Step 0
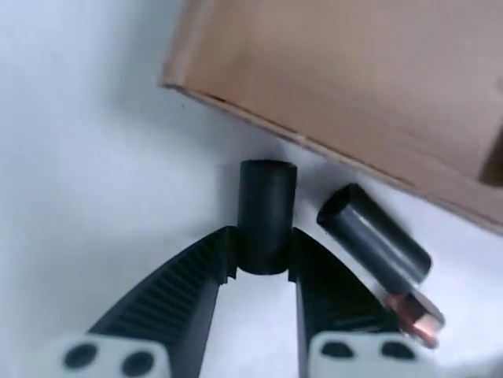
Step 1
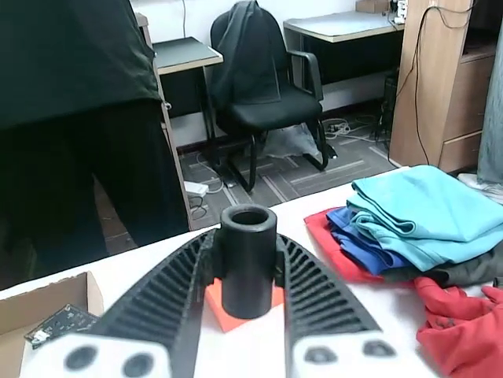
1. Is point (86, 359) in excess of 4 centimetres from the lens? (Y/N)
Y
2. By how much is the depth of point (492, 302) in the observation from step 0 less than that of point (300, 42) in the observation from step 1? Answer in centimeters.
178.1
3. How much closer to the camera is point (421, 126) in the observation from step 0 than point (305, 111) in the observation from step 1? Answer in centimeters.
152.6
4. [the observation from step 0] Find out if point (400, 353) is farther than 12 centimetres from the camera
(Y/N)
N
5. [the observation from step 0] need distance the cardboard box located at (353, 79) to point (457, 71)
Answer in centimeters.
3.1
